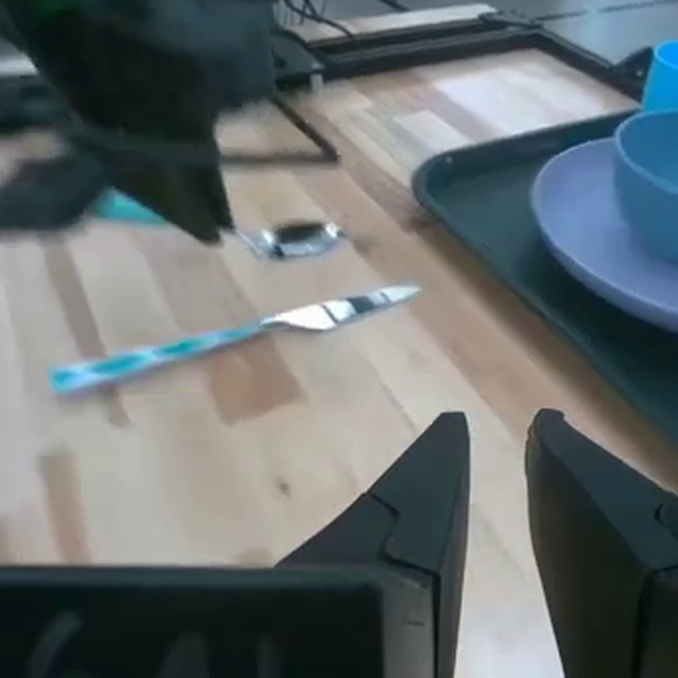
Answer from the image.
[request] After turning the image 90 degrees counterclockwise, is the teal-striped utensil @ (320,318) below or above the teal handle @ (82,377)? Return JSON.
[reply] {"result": "above"}
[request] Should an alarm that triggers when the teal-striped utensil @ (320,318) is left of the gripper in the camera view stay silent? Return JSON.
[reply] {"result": "no"}
